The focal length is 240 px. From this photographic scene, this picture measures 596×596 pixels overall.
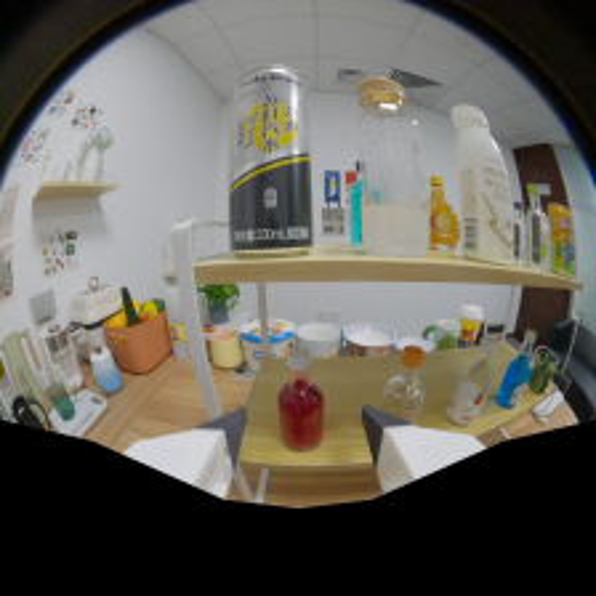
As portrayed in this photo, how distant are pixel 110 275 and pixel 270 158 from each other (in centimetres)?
101.4

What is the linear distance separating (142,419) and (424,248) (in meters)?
0.560

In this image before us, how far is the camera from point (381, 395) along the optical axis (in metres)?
0.251

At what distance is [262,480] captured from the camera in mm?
269

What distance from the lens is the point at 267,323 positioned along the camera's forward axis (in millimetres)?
339

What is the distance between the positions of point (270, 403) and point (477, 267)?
0.243 meters

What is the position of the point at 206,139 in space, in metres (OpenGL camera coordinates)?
(-0.761, 1.327, -1.468)

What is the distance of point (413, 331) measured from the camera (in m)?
2.034

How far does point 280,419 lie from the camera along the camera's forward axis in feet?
0.570

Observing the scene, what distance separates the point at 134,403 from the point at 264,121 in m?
0.595

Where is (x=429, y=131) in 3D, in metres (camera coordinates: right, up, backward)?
(1.290, 1.650, -1.517)

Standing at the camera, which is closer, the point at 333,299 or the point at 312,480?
the point at 312,480

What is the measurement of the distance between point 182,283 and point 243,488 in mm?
222

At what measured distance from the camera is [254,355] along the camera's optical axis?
1.813 ft

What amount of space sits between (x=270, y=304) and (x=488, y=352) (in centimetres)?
193.2

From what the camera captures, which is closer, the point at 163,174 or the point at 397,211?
the point at 397,211

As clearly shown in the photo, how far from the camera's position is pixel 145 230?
97.4 centimetres

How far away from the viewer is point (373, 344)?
59.1 cm

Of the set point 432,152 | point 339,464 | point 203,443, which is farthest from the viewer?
point 432,152

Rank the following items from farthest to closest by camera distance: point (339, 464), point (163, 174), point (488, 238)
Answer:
point (163, 174)
point (339, 464)
point (488, 238)

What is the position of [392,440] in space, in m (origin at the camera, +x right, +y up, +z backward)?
(0.040, -0.060, -0.079)

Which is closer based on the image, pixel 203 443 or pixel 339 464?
pixel 203 443

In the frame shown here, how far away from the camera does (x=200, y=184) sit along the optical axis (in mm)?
1529
